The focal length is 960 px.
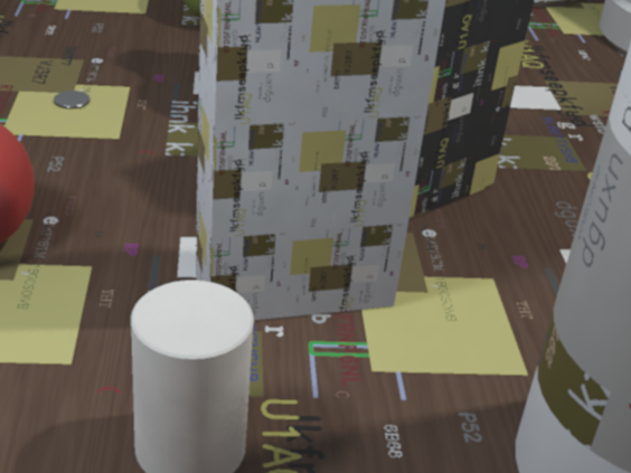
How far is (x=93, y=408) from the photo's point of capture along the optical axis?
373 millimetres

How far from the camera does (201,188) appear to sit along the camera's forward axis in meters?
0.408

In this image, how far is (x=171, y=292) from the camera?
33.5 centimetres

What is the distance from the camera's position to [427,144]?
1.582 feet

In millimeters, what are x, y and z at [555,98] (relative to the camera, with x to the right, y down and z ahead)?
(159, -91, 643)

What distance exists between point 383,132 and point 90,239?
6.48 inches

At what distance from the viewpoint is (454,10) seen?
1.458 feet

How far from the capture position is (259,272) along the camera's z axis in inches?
16.17

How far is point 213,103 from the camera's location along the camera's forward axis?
36.4cm

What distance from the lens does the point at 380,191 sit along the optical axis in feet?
1.323

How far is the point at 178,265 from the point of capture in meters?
0.455

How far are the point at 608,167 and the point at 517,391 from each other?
0.140 meters

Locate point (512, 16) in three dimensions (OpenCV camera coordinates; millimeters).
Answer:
(97, -108, 475)

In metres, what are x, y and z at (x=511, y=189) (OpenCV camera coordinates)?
(0.109, -0.026, 0.540)
